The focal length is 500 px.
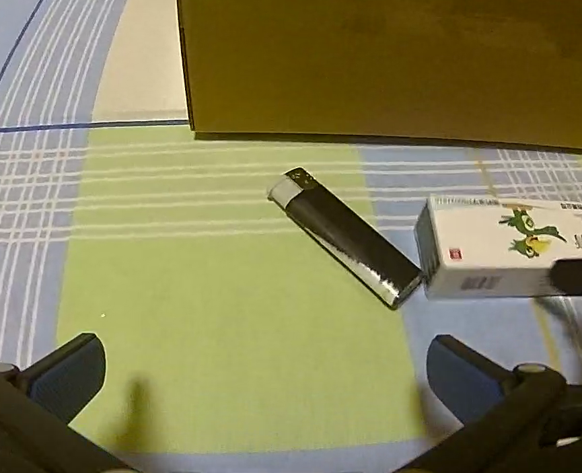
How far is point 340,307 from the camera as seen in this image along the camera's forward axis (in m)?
0.21

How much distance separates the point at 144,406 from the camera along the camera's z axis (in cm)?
18.1

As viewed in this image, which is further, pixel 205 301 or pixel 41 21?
pixel 41 21

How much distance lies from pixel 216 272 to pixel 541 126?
19.6cm

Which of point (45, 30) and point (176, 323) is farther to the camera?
point (45, 30)

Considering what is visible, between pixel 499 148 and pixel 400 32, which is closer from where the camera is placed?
pixel 400 32

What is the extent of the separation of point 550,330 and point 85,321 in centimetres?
21.0

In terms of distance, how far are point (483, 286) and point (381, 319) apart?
0.157ft

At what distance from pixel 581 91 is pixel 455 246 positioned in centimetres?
12.6

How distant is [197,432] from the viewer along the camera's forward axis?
17.7cm

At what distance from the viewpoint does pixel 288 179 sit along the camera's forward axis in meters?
0.24

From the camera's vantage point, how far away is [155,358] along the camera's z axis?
0.19 metres

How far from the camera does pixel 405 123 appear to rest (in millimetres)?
255

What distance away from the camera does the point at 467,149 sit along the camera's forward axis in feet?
0.89

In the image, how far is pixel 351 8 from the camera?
0.19 meters

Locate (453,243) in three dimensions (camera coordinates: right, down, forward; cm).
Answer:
(6.8, 0.3, 20.2)

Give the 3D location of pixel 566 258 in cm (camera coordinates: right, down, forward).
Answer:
(12.3, 1.1, 20.1)

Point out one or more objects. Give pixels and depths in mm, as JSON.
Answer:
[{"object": "cardboard box", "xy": [416, 32], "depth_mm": 203}, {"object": "white carton", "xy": [516, 245], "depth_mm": 204}, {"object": "black lighter", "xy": [344, 245], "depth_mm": 221}, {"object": "checked tablecloth", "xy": [212, 307], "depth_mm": 207}]
